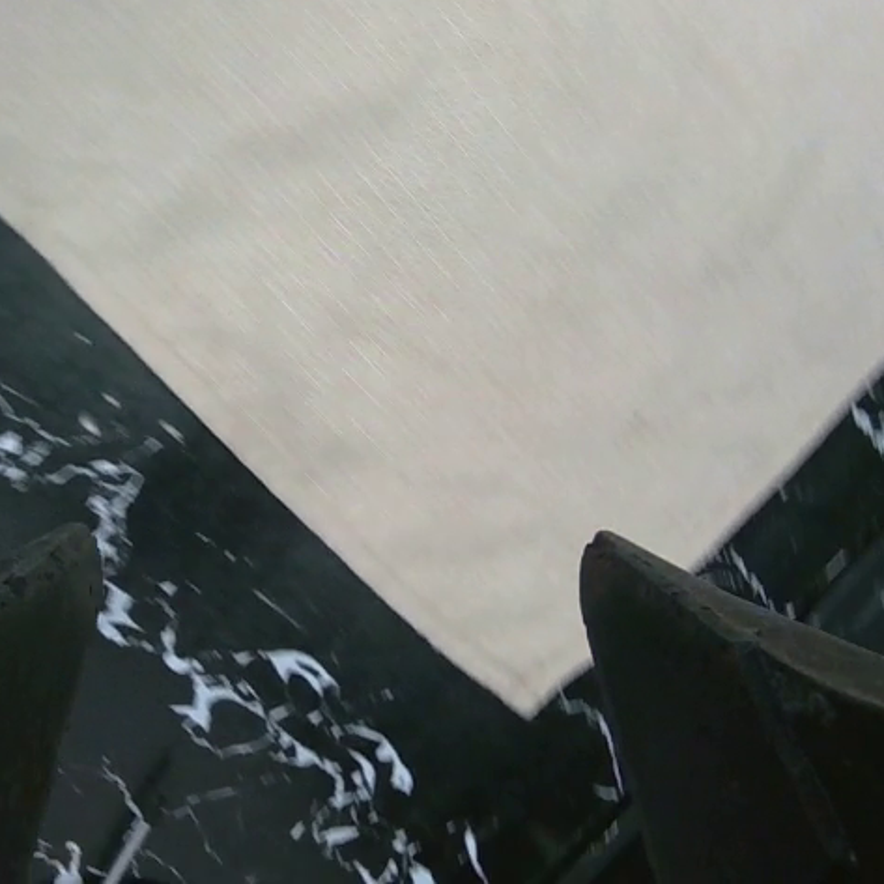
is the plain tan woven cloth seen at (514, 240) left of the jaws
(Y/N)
N
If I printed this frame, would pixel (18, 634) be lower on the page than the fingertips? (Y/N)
Y.
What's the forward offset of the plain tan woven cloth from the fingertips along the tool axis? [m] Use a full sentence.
Ignoring sideways offset, the plain tan woven cloth is ahead of the fingertips along the gripper's pointing direction by 0.166 m.
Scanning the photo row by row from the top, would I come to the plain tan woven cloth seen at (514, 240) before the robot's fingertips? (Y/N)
Y.
